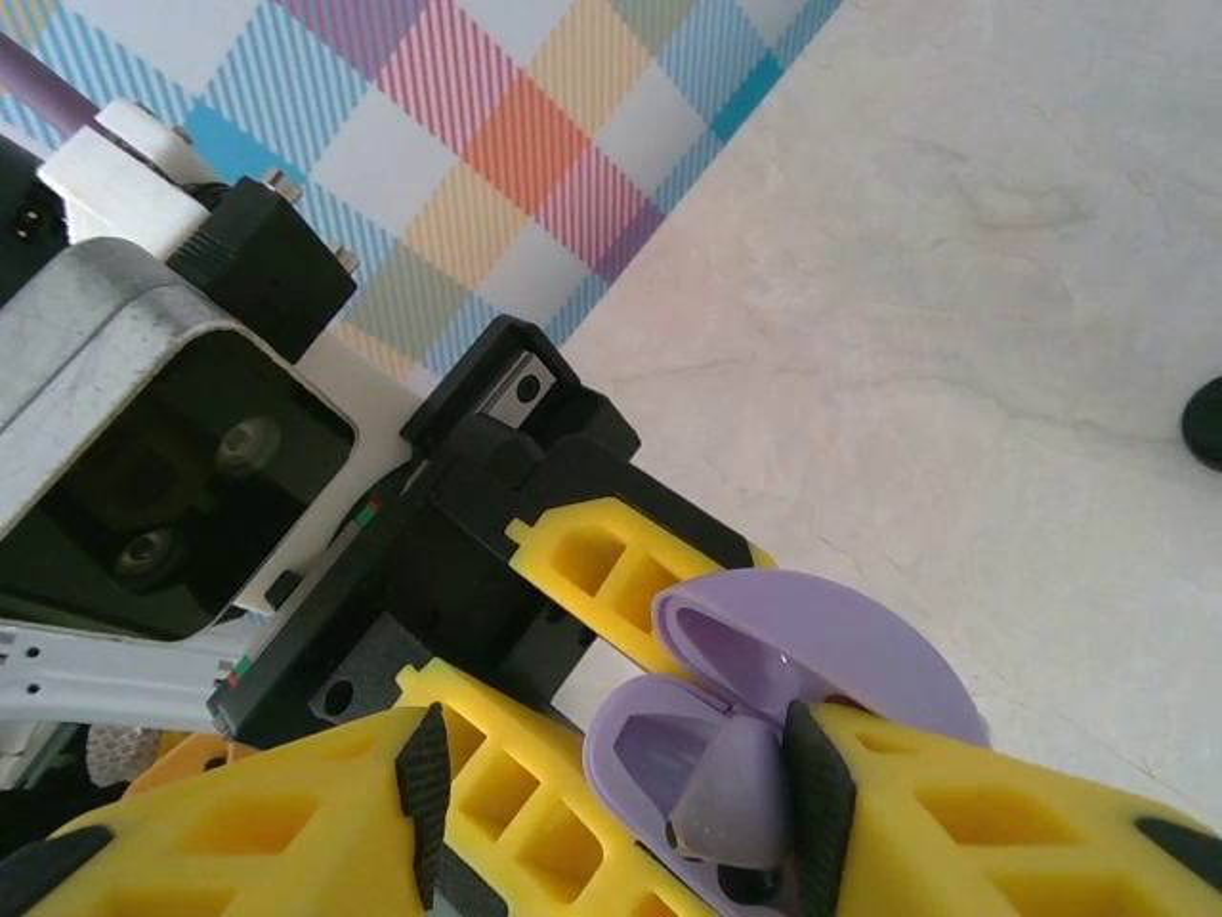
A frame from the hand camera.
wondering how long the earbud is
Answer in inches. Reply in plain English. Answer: The overall length of the earbud works out to 0.7 in.
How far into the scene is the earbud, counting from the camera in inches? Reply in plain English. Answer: The distance from the camera to the earbud comes out to 3.4 in.
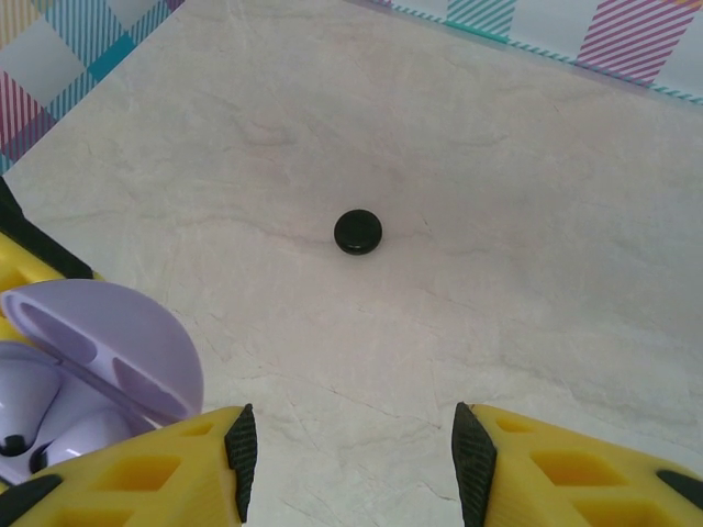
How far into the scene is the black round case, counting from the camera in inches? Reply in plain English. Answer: The distance from the camera to the black round case comes out to 17.2 in.
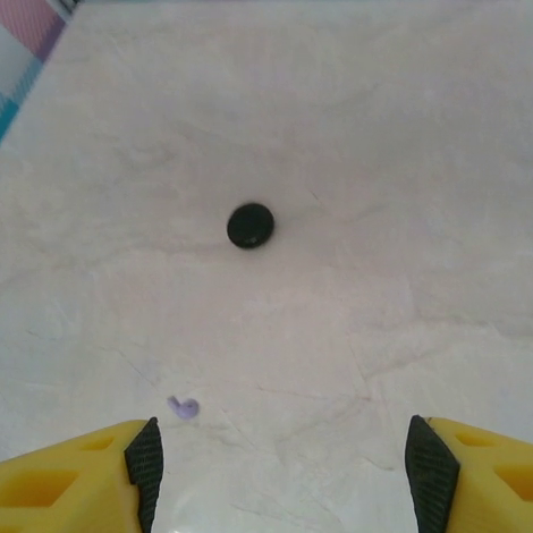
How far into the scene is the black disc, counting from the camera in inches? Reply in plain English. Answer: The distance from the camera to the black disc comes out to 17.4 in.
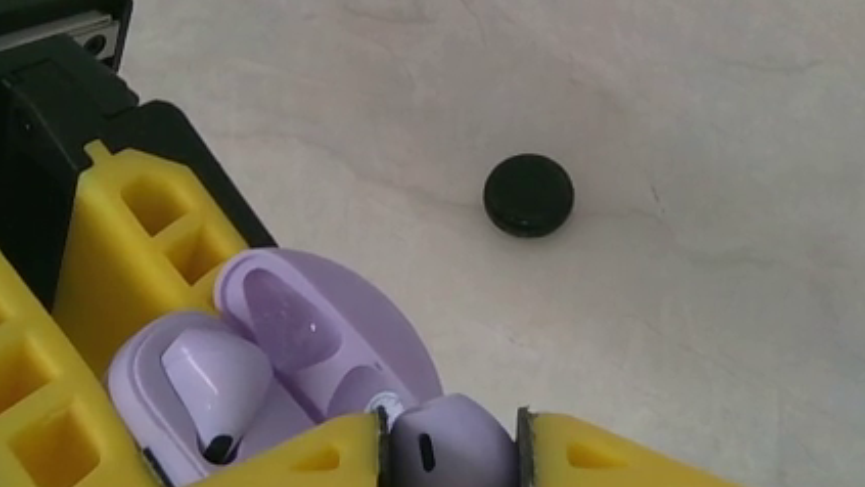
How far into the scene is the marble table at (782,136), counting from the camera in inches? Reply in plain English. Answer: The distance from the camera to the marble table comes out to 18.1 in.
